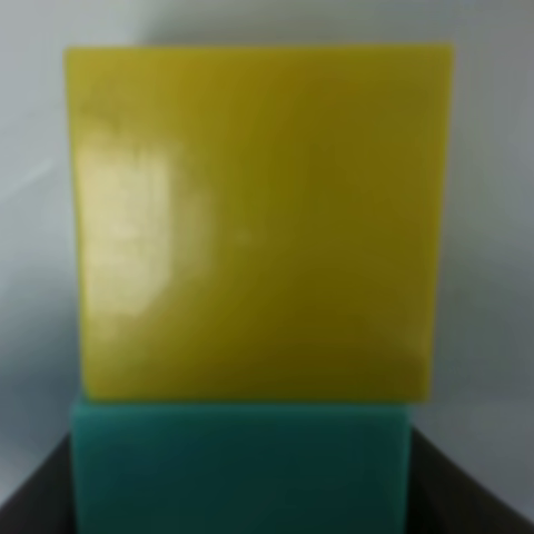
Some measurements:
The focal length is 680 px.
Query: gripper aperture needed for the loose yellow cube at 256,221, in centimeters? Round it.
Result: 5 centimeters.
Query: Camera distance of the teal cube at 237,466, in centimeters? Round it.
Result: 9 centimeters.
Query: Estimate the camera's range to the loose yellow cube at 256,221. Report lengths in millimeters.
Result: 86 millimeters.
